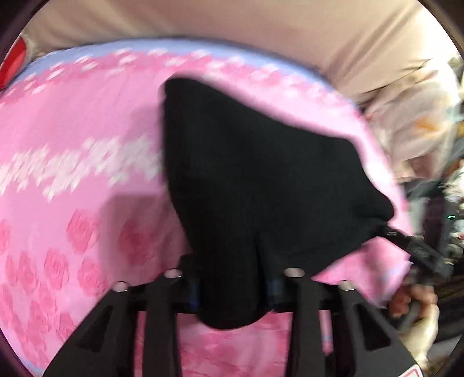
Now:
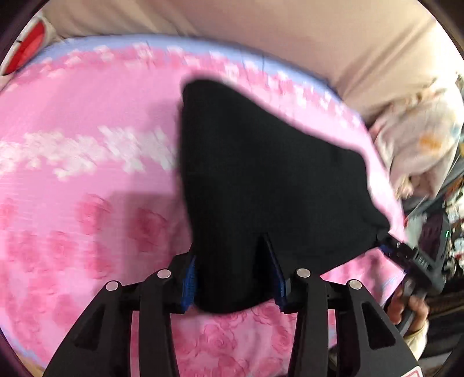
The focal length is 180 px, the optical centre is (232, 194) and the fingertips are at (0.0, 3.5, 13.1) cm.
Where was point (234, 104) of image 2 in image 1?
[216, 99]
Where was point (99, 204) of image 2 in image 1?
[90, 220]
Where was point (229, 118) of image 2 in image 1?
[211, 114]
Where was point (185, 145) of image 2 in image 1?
[170, 149]
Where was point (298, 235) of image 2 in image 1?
[297, 232]
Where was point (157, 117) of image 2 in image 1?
[142, 124]
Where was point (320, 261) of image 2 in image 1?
[318, 256]
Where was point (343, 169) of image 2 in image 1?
[334, 159]
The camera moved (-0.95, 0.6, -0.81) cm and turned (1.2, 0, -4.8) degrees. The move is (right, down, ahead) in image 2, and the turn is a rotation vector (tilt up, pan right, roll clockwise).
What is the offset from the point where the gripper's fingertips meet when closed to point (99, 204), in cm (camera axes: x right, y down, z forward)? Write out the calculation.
In image 1: (90, 220)
Lens distortion: too large to triangulate
Depth ≈ 13.3 cm
Right of the camera ≈ -12.3 cm
Down from the camera ≈ 0.9 cm
From the fingertips = (right, down, depth) - fingertips = (-12.3, 0.9, 13.3) - (0.0, 3.5, 13.1) = (-12.3, -2.6, 0.2) cm
Between the fingers? no
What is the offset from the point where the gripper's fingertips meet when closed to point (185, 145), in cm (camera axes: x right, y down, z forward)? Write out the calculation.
In image 1: (170, 149)
Lens distortion: too large to triangulate
Depth ≈ 17.1 cm
Right of the camera ≈ -4.7 cm
Down from the camera ≈ -4.9 cm
From the fingertips = (right, down, depth) - fingertips = (-4.7, -4.9, 17.1) - (0.0, 3.5, 13.1) = (-4.7, -8.4, 4.0) cm
Between the fingers? no
